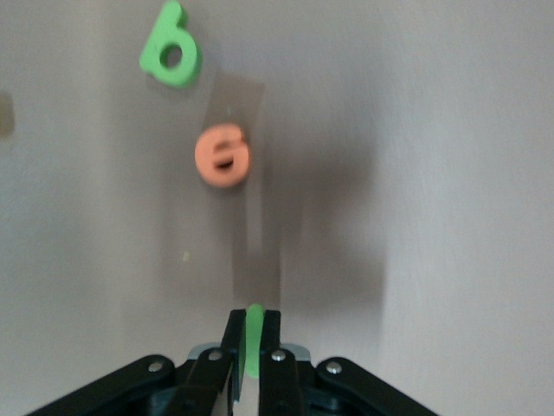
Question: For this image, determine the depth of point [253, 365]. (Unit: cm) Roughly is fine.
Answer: 15 centimeters.

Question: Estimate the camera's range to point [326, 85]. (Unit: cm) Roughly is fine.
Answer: 15 centimeters.

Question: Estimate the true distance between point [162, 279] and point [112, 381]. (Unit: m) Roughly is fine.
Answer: 0.07 meters.

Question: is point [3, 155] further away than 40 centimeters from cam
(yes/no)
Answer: No.

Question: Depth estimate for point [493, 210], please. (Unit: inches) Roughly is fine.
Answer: 6 inches.

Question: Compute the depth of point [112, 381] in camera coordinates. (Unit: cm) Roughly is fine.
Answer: 10 centimeters.

